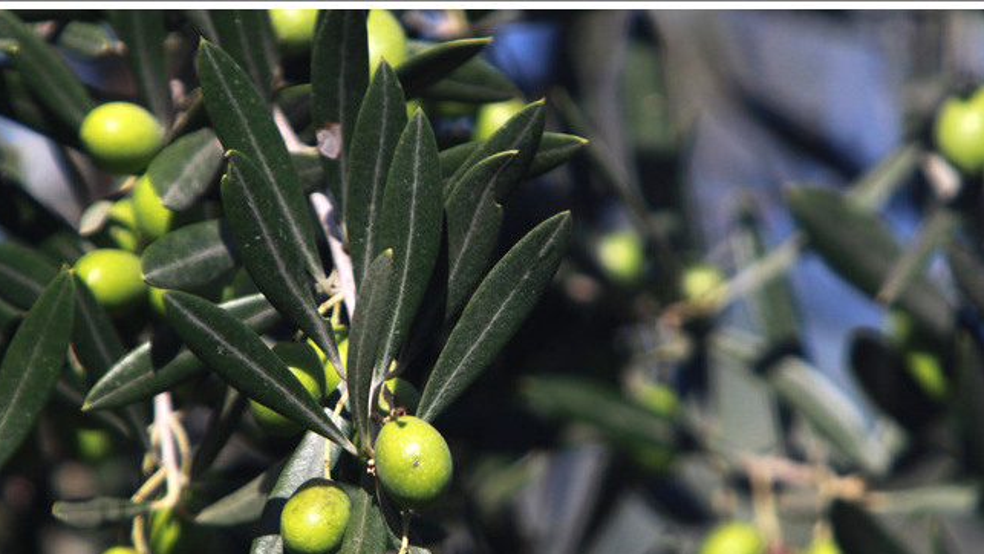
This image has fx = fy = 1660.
Tip to tip, the narrow leaf at <409, 234> measures about 2.2 inches.
The physical width of the narrow leaf at <409, 234> comes out to 0.5 inches.
Measured from the camera, the narrow leaf at <409, 234> is 13.3 inches away.
